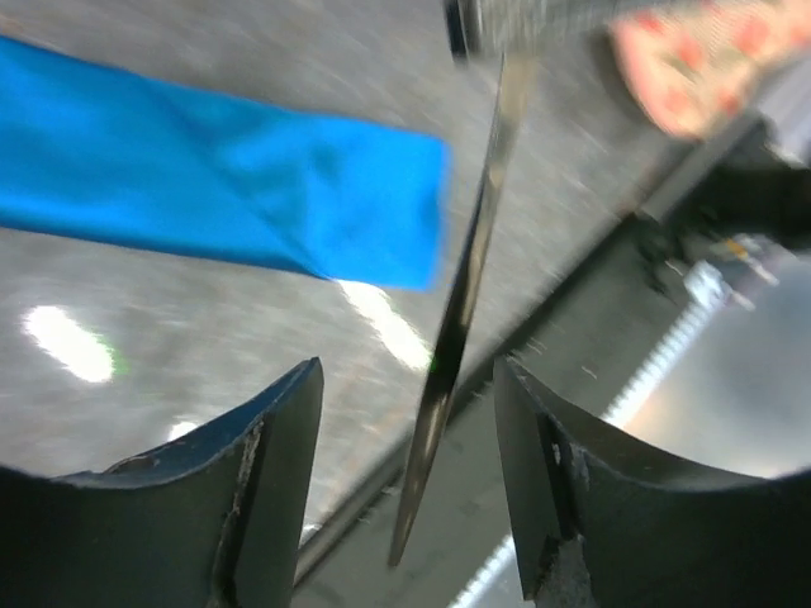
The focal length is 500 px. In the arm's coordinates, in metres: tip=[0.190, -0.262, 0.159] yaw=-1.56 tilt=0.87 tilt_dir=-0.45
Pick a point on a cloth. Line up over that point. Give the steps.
Cloth: at (117, 157)
Where the gripper would land: (284, 310)
Gap right in the image ≈ -0.077 m
Gap up in the image ≈ 0.075 m
Image right, in the arm's axes = (cos(yaw), sin(yaw)) = (cos(-1.56), sin(-1.56)) = (0.011, -1.000)
Image up, in the arm's axes = (-sin(yaw), cos(yaw)) = (1.000, 0.011)
Move = gap right × image right + gap up × image up = -0.077 × (0.011, -1.000) + 0.075 × (1.000, 0.011) = (0.074, 0.078) m
New position = tip + move = (0.190, -0.262) + (0.074, 0.078) = (0.264, -0.184) m
Length of the move = √(0.074² + 0.078²) = 0.108 m
Lined up to begin with (within 0.02 m)? 0.108 ≥ 0.02, so no
